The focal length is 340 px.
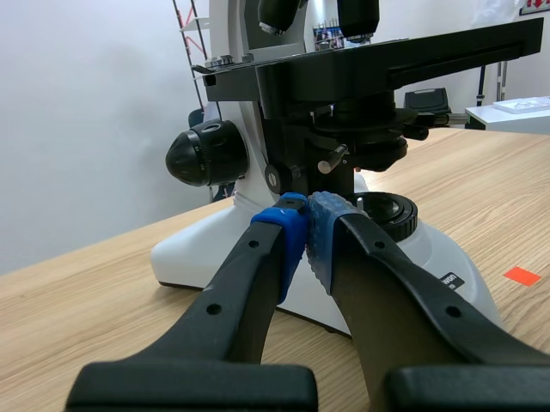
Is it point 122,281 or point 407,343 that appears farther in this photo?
point 122,281

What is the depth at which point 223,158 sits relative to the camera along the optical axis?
0.880 ft

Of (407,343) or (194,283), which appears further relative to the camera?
(194,283)

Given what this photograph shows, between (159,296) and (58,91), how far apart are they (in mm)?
980

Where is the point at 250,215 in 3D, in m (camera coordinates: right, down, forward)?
(-0.024, 0.003, 0.300)

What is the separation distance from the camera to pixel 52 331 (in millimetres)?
296

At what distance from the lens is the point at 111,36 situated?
43.12 inches

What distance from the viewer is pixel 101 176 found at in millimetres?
1135

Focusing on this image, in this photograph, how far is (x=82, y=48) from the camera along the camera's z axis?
3.407ft

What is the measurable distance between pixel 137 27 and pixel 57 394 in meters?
1.248

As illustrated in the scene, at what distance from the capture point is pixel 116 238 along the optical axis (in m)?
0.467

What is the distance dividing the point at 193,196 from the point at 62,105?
589 mm

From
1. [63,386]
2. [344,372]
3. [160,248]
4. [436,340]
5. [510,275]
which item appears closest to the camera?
[436,340]

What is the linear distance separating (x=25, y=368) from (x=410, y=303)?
30.8 cm

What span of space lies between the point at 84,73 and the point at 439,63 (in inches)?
47.01

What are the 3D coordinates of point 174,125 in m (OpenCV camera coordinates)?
(-0.409, -0.341, 1.326)

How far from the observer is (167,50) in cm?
125.3

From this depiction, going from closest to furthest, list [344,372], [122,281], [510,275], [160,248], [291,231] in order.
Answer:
[291,231], [344,372], [510,275], [160,248], [122,281]

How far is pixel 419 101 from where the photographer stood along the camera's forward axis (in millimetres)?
1872

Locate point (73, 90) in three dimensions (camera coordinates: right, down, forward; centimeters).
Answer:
(-63.0, -37.6, 103.1)

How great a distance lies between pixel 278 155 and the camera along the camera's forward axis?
225 millimetres

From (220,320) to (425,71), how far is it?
0.414 feet

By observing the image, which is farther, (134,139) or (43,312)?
(134,139)
